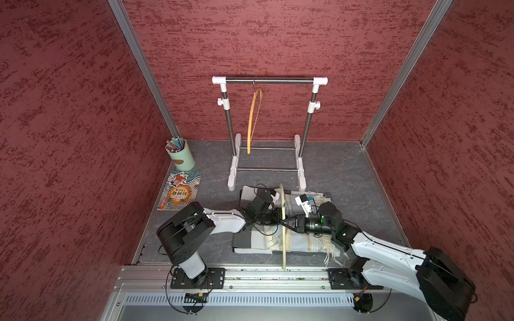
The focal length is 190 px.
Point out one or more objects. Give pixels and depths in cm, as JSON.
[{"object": "green cup with pencils", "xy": [177, 147], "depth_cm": 103.9}, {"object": "colourful illustrated book", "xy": [179, 185], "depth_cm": 101.7}]
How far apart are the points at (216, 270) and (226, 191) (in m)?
0.362
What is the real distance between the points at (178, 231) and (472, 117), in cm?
93.1
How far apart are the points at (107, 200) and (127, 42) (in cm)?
64.0
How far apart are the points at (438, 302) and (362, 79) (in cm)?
88.6
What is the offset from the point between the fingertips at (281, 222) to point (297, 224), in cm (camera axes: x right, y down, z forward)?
5.6, -0.9, -5.2
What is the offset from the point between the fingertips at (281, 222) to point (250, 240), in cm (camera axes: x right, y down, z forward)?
-12.8, 10.3, 6.9
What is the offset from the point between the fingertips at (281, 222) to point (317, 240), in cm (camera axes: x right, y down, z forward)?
15.6, 9.3, 5.2
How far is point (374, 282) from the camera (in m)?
0.612
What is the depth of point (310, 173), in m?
1.078
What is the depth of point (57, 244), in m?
0.532
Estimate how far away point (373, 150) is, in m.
1.185
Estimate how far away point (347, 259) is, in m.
0.803
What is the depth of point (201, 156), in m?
1.154
